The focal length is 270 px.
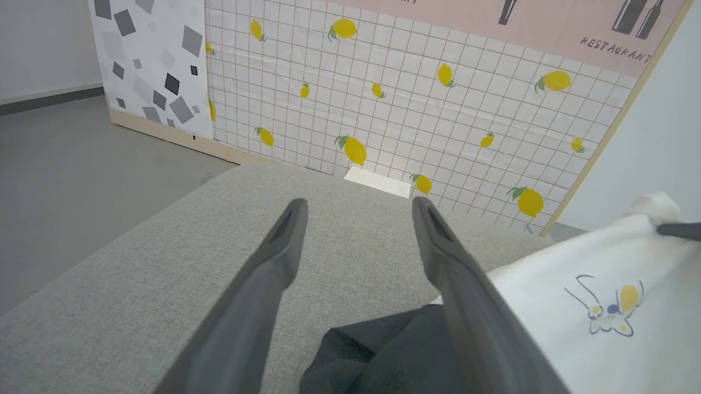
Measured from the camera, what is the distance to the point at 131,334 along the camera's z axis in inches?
7.30

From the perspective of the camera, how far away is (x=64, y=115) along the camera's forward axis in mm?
1219

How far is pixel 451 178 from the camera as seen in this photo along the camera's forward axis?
0.886 metres

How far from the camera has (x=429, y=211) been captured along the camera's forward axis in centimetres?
10.6

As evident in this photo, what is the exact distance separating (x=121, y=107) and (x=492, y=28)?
1437mm

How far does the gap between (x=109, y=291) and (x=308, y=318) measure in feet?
0.535

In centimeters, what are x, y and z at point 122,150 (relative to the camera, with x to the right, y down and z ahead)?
(-91.6, -14.7, 106.7)

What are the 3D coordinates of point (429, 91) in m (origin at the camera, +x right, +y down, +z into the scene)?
(0.235, -0.281, 0.784)

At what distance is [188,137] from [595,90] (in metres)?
1.383

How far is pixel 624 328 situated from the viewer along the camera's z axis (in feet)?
0.698

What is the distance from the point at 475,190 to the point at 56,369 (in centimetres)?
94.7

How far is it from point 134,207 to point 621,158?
5.283 ft

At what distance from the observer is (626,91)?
65.3 centimetres

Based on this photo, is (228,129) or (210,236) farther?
(228,129)

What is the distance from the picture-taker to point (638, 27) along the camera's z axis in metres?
0.593

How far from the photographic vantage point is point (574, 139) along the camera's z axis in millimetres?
734

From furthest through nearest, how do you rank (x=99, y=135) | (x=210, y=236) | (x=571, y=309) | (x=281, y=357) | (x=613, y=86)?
(x=99, y=135) > (x=613, y=86) > (x=210, y=236) > (x=571, y=309) > (x=281, y=357)

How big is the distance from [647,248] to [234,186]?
48.6 cm

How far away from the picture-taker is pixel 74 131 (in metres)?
1.121

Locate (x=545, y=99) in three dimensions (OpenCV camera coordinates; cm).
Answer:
(53.4, -23.6, 71.4)

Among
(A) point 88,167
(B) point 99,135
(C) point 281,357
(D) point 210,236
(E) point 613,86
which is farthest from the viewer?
(B) point 99,135

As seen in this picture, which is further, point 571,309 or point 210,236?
point 210,236

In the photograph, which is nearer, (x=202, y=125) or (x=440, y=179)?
(x=440, y=179)
